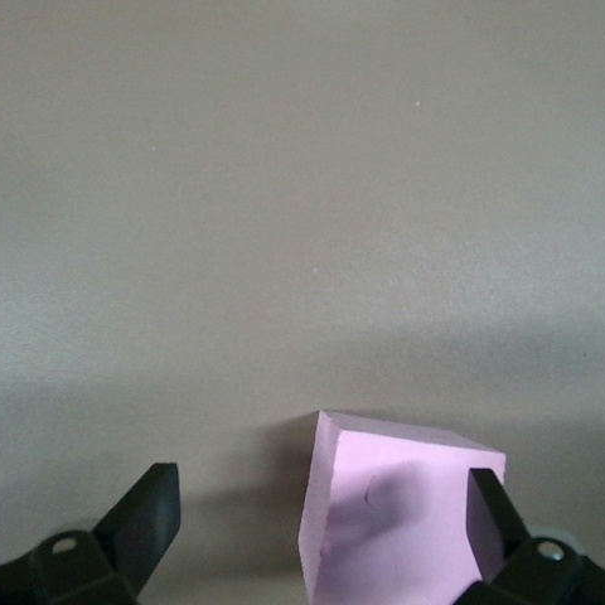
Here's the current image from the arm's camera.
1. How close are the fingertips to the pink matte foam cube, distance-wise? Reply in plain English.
Distance is 24 mm.
